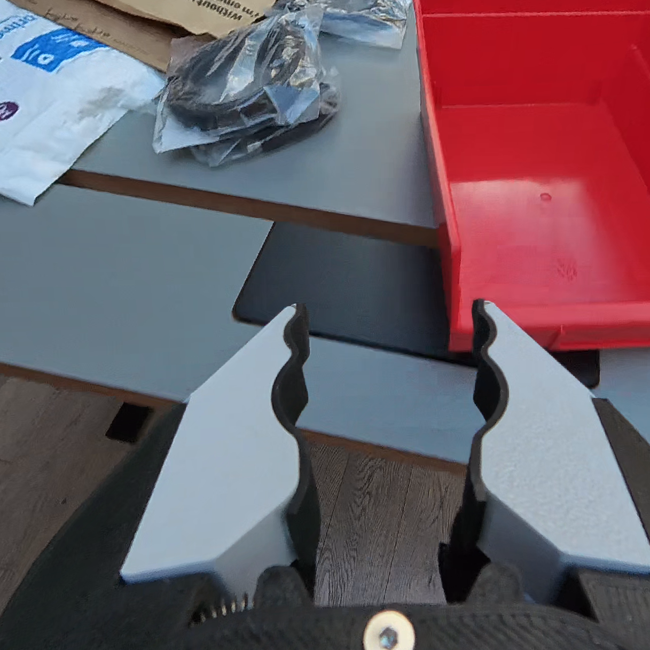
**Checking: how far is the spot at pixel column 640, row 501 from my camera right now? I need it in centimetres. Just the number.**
6.2

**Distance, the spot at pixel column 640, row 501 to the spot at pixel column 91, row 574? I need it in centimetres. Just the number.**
8.4

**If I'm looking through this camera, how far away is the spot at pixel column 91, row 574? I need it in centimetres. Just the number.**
6.6

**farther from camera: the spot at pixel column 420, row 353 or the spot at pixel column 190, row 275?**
spot at pixel column 190, row 275

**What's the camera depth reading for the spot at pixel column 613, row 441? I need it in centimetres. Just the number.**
7.2

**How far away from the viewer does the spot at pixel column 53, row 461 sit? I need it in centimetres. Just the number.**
121.8

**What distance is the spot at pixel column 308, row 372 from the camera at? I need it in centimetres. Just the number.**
28.8

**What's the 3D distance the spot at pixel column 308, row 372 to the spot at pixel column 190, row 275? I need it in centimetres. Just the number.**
12.4

